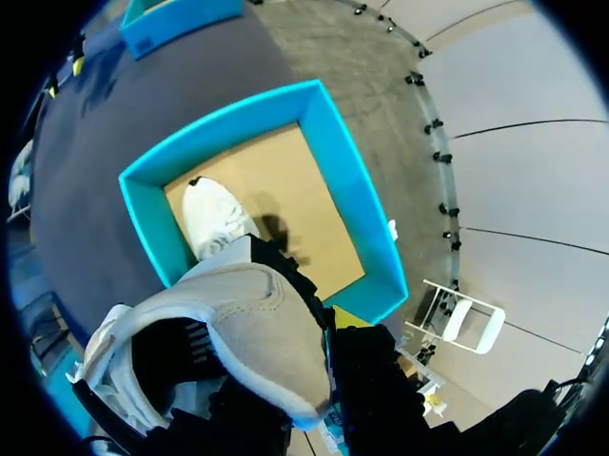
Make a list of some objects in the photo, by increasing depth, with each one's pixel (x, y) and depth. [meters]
- white sneaker: [213, 218], 0.254 m
- blue box: [383, 287], 0.360 m

